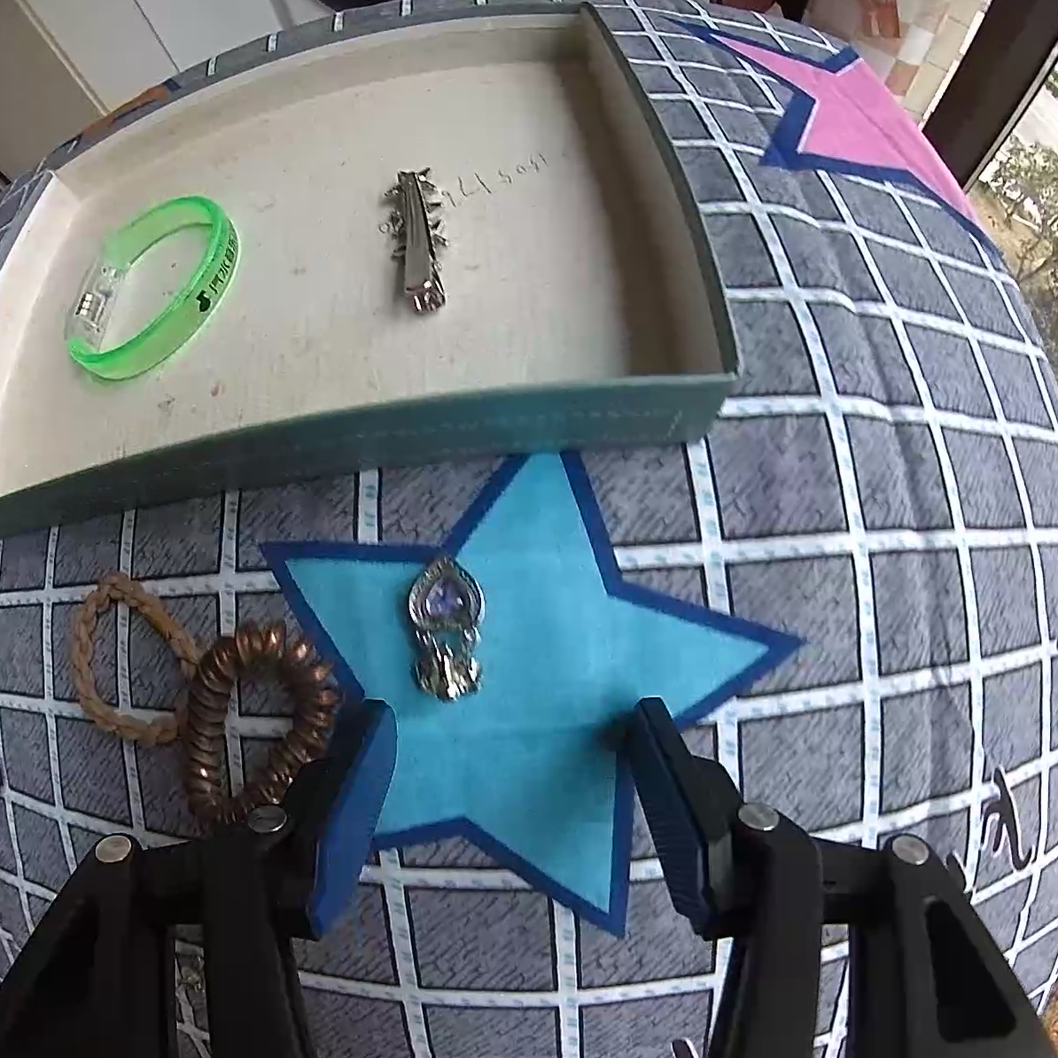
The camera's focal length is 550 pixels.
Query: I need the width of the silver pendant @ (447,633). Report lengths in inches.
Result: 0.7 inches
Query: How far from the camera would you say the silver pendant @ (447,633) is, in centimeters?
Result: 13.1 centimeters
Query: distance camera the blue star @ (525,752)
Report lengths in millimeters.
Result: 128 millimeters
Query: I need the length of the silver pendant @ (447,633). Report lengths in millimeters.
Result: 36 millimeters
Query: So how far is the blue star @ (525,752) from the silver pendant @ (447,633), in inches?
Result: 1.4 inches
